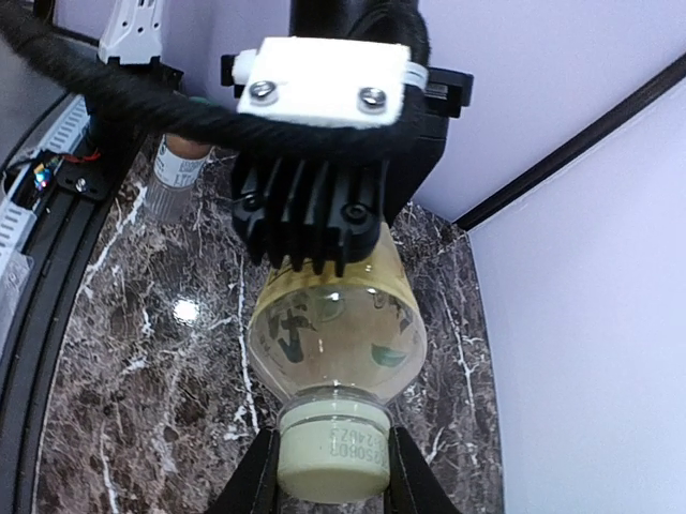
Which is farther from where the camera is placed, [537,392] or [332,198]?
[537,392]

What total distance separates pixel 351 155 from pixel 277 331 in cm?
5.7

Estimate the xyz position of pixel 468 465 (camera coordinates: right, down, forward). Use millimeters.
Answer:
(226, 344, 515)

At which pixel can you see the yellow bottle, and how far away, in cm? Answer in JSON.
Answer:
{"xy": [339, 332], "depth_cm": 9.9}

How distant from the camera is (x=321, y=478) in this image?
0.077m

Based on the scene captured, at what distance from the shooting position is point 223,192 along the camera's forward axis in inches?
19.41

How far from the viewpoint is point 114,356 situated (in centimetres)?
31.8

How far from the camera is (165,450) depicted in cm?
30.4

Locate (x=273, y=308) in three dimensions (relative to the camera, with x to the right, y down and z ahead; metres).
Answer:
(-0.017, 0.015, 0.104)

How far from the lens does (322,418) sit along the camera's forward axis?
8.5cm

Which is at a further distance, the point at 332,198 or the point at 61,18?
the point at 61,18

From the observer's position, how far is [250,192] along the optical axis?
74 mm

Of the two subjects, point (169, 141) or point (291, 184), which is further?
point (169, 141)

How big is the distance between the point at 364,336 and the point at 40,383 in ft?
1.129

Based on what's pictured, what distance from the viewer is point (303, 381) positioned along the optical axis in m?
0.097

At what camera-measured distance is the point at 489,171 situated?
0.749m

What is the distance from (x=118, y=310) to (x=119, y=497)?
0.193 m

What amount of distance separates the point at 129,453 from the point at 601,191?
85.6 centimetres
